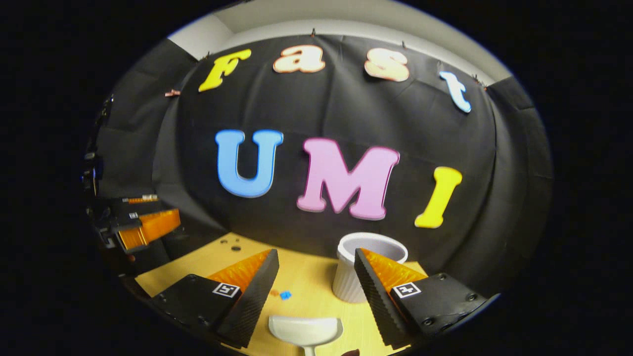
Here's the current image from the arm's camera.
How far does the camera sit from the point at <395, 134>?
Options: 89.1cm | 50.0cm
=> 50.0cm
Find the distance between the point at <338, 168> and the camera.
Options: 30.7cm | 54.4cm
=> 54.4cm
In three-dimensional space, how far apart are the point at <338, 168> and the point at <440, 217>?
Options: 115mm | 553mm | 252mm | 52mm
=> 553mm
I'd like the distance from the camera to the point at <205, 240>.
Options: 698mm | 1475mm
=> 698mm
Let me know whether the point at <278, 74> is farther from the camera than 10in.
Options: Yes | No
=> Yes
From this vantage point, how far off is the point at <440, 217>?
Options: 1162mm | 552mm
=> 552mm
